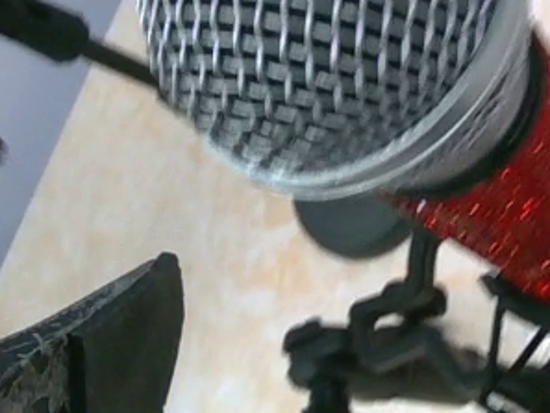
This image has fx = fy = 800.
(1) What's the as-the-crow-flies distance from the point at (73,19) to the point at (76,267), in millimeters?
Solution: 388 millimeters
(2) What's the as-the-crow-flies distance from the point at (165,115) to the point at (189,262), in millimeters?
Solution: 139 millimeters
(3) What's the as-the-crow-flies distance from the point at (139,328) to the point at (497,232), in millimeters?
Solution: 77 millimeters
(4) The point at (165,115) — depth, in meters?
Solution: 0.676 meters
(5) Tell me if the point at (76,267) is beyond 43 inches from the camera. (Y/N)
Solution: N
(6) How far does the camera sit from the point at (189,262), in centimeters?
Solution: 60.1 centimeters
